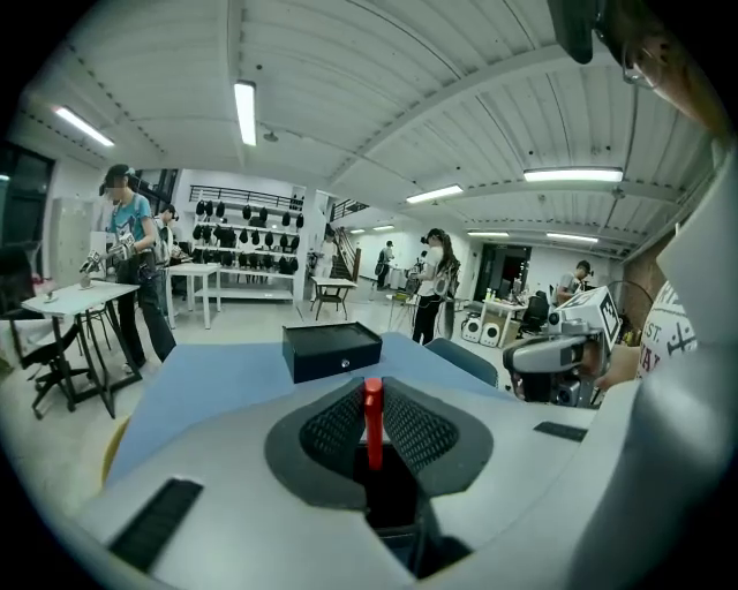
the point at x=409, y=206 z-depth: 399.2 centimetres
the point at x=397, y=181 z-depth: 299.7 centimetres
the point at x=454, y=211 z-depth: 381.7 centimetres
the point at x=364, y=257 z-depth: 476.8 centimetres
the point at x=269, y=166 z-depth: 264.7 centimetres
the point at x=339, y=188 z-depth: 336.1 centimetres
